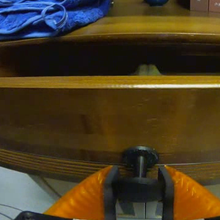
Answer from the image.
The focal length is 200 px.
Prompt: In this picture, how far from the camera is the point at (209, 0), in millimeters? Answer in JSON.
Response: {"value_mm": 275}

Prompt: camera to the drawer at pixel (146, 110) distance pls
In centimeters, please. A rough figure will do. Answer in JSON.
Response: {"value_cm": 12}

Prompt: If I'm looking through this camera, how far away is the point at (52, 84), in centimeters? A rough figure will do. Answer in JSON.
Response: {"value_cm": 12}

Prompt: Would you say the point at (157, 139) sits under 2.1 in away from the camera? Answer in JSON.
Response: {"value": false}

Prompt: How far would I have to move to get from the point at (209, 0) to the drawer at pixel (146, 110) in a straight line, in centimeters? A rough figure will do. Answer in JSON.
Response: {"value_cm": 31}

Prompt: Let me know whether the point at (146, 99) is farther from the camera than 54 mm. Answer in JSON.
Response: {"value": true}

